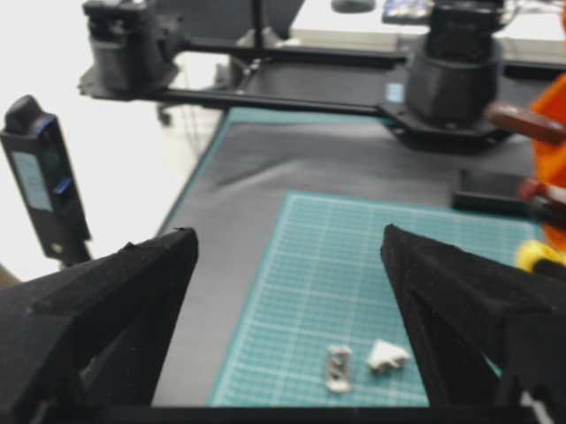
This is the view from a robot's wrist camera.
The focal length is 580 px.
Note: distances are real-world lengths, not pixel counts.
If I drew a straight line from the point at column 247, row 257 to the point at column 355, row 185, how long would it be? Around 6.7 inches
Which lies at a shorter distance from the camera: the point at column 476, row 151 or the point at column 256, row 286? The point at column 256, row 286
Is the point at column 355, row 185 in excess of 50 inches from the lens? No
